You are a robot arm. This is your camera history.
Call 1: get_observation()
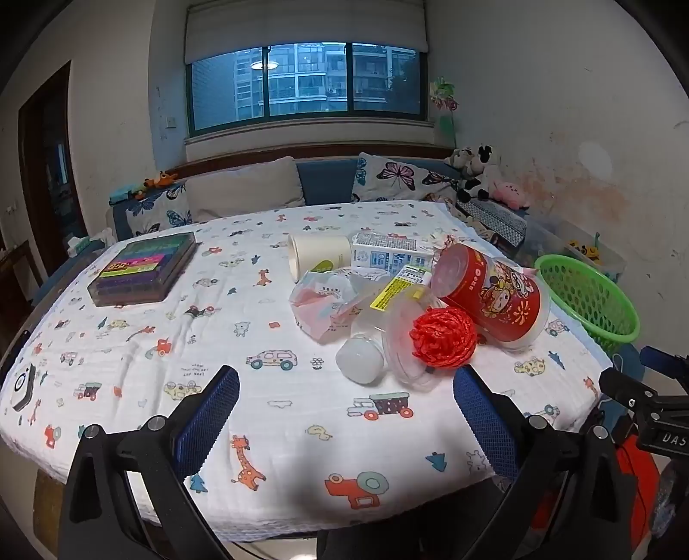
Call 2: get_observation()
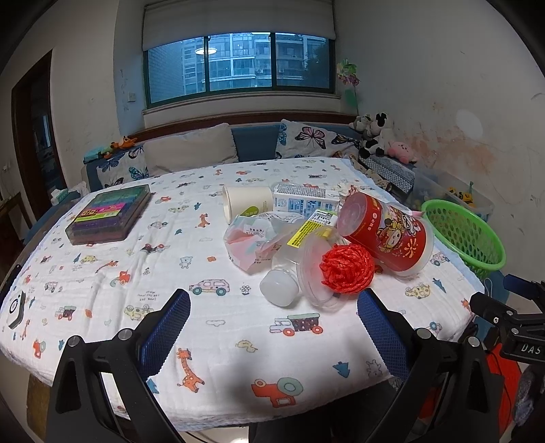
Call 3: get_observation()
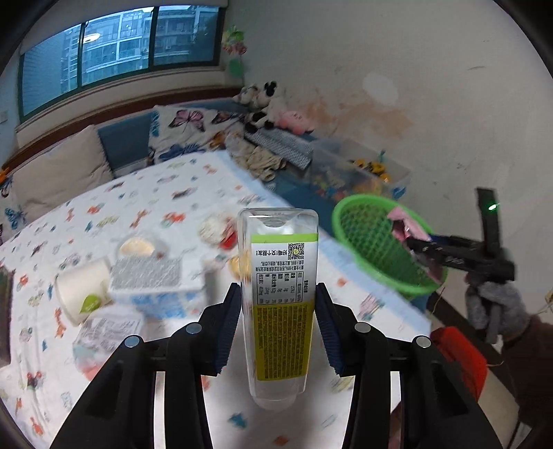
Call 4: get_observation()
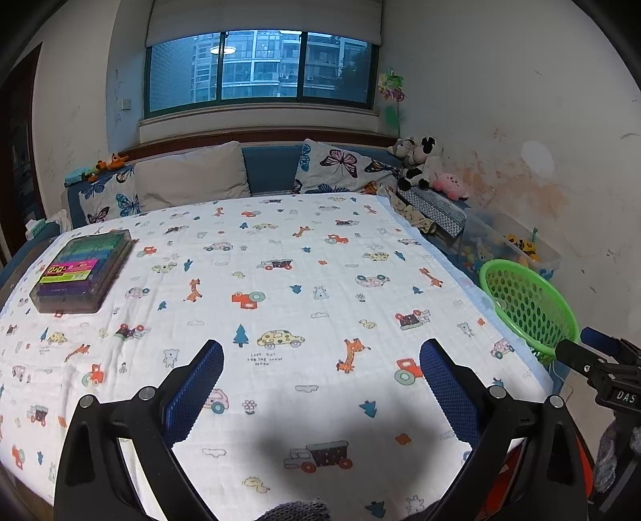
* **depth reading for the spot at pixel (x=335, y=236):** 18.8 inches
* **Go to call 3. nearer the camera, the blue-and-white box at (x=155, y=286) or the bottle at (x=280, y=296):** the bottle
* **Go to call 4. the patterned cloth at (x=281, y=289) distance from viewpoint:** 13.6 inches
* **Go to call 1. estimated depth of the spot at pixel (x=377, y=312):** 9.7 inches
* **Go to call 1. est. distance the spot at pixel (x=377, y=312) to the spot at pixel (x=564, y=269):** 20.4 inches
